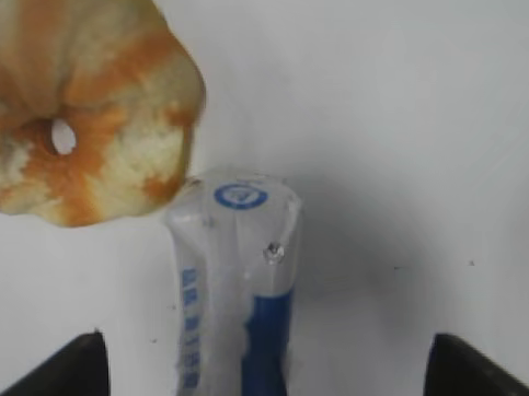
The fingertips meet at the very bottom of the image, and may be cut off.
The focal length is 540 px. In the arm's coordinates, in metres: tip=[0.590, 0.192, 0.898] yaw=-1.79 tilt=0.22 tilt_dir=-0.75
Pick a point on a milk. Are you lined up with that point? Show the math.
Milk: at (238, 336)
Going straight down, the gripper lands at: (260, 354)
Error right in the picture ~ -0.005 m
Error up in the picture ~ 0.005 m
Picture right, in the arm's axes = (cos(yaw), sin(yaw)) = (cos(-1.79), sin(-1.79)) = (-0.217, -0.976)
Picture up, in the arm's axes = (-sin(yaw), cos(yaw)) = (0.976, -0.217)
Move = error right * picture right + error up * picture up = -0.005 * (-0.217, -0.976) + 0.005 * (0.976, -0.217) = (0.006, 0.004) m
Goal = tip + move = (0.590, 0.192) + (0.006, 0.004) = (0.596, 0.196) m
Distance to move = sqrt(0.006**2 + 0.004**2) = 0.007 m
Lined up (within 0.02 m)? 0.007 < 0.02, so yes
